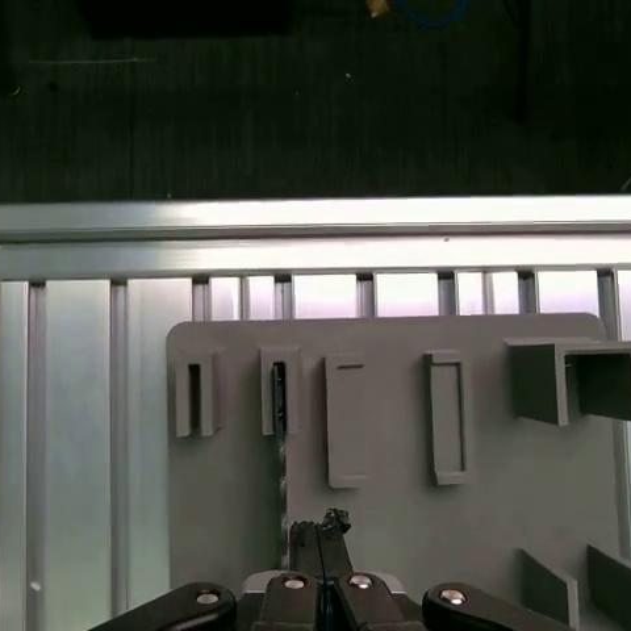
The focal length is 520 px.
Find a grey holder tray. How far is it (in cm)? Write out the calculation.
Location: (458, 433)
Endpoints: (169, 480), (620, 472)
Size in pixels = √((620 - 169)² + (480 - 472)²) = 451 px
Actual size ≈ 21.5 cm
Distance = focal length · actual size / size in pixels = 520 · 21.5 / 451 = 24.8 cm
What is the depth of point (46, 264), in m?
0.251
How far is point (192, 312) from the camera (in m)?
0.252
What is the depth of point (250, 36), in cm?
109.5
